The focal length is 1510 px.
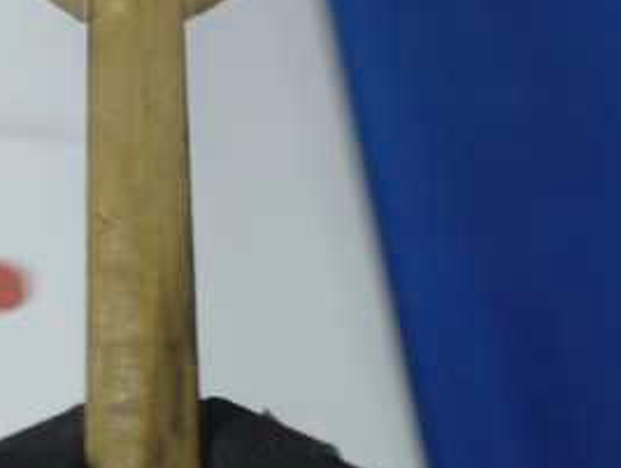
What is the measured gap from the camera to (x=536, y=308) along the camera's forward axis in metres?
0.437

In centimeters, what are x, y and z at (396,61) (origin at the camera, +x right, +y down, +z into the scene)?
(2.7, -5.4, 48.6)

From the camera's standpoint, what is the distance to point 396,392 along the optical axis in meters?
0.413

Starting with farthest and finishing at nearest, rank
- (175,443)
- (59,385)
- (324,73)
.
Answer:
1. (324,73)
2. (59,385)
3. (175,443)

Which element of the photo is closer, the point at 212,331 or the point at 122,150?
the point at 122,150

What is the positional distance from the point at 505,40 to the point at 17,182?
0.167 m

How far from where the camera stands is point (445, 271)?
44.1 centimetres

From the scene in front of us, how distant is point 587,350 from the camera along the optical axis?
1.416 ft

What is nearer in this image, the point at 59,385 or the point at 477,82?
the point at 59,385

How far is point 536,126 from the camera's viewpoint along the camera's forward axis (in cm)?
47.0

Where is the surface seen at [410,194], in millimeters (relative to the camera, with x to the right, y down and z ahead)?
(29, -12, 455)

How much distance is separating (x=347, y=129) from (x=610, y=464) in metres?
0.129

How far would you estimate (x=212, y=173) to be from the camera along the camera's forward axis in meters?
0.442

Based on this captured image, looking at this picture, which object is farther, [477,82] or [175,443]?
[477,82]

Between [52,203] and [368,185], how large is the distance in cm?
10.0

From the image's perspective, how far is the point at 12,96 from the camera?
1.432ft

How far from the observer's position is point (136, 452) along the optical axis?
126 millimetres

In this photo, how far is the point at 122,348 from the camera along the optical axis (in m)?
0.131

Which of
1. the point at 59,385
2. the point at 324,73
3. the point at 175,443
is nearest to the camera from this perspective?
the point at 175,443

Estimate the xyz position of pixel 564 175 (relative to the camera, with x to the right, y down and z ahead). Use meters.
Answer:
(0.075, -0.017, 0.462)

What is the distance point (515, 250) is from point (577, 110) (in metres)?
0.054

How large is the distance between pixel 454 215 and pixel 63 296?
12.5cm

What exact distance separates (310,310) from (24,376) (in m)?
0.088
